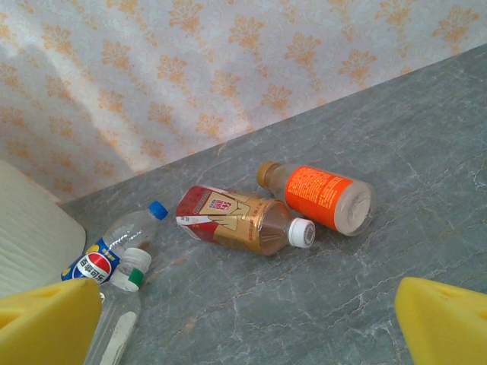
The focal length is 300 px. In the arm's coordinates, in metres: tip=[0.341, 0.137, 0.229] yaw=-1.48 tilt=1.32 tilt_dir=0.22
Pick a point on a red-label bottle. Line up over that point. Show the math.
Red-label bottle: pixel (232, 220)
Where the gripper would land: below the picture
Gap right in the picture ≈ -0.093 m
Gap up in the picture ≈ 0.175 m
Picture right, in the arm's axes = (cos(yaw), sin(yaw)) = (cos(-1.48), sin(-1.48)) = (0.091, -0.996)
Picture up, in the arm's axes = (-sin(yaw), cos(yaw)) = (0.996, 0.091)
Move = gap right * picture right + gap up * picture up = -0.093 * (0.091, -0.996) + 0.175 * (0.996, 0.091) = (0.166, 0.109) m
Target = tip + move = (0.341, 0.137) + (0.166, 0.109) = (0.507, 0.246) m
Length of the move = sqrt(0.166^2 + 0.109^2) = 0.199 m
Lined up before the move (within 0.02 m)? 0.199 >= 0.02, so no
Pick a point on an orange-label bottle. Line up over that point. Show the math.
Orange-label bottle: pixel (323, 198)
Where the gripper would land: below the picture
Gap right in the picture ≈ 0.011 m
Gap up in the picture ≈ 0.168 m
Picture right, in the arm's axes = (cos(yaw), sin(yaw)) = (cos(-1.48), sin(-1.48)) = (0.091, -0.996)
Picture up, in the arm's axes = (-sin(yaw), cos(yaw)) = (0.996, 0.091)
Move = gap right * picture right + gap up * picture up = 0.011 * (0.091, -0.996) + 0.168 * (0.996, 0.091) = (0.168, 0.004) m
Target = tip + move = (0.341, 0.137) + (0.168, 0.004) = (0.509, 0.141) m
Length of the move = sqrt(0.168^2 + 0.004^2) = 0.168 m
Lined up before the move (within 0.02 m)? 0.168 >= 0.02, so no
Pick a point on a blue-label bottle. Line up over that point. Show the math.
Blue-label bottle: pixel (106, 255)
Where the gripper would land: below the picture
Gap right in the picture ≈ -0.306 m
Gap up in the picture ≈ 0.200 m
Picture right, in the arm's axes = (cos(yaw), sin(yaw)) = (cos(-1.48), sin(-1.48)) = (0.091, -0.996)
Picture up, in the arm's axes = (-sin(yaw), cos(yaw)) = (0.996, 0.091)
Move = gap right * picture right + gap up * picture up = -0.306 * (0.091, -0.996) + 0.200 * (0.996, 0.091) = (0.171, 0.323) m
Target = tip + move = (0.341, 0.137) + (0.171, 0.323) = (0.512, 0.460) m
Length of the move = sqrt(0.171^2 + 0.323^2) = 0.365 m
Lined up before the move (within 0.02 m)? 0.365 >= 0.02, so no
